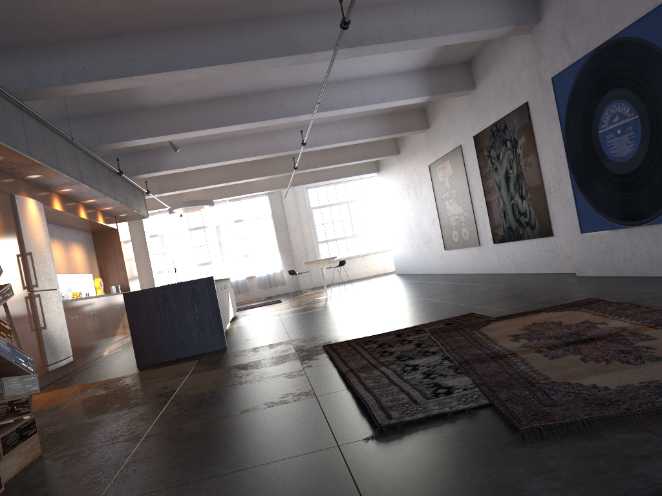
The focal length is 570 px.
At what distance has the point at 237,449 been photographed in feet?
9.68

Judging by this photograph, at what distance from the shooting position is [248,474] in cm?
254

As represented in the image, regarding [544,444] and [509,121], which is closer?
[544,444]

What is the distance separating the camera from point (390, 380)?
149 inches

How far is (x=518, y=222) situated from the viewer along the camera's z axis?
32.4 feet

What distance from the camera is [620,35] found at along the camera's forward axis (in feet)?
20.3

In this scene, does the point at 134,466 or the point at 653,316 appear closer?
the point at 134,466

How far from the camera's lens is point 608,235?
7082mm

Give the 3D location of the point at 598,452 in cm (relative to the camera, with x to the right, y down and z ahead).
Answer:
(88, 69, 206)

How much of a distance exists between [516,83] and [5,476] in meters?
8.41

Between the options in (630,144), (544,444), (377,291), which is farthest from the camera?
(377,291)

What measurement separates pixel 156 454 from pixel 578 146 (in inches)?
247

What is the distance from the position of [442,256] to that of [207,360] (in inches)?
341

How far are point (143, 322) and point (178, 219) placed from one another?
14.0 metres

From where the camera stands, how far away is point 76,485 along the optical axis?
2.86 m

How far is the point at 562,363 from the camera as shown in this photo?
10.8 feet

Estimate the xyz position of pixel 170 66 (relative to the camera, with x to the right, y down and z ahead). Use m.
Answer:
(-2.23, -2.33, 6.88)

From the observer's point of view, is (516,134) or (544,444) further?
(516,134)

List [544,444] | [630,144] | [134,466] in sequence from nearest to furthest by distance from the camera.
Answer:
[544,444]
[134,466]
[630,144]

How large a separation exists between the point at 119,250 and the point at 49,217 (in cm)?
321

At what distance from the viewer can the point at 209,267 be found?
2092 cm

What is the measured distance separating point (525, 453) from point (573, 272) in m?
6.81

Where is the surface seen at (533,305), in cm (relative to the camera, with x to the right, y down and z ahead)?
(187, 47, 601)
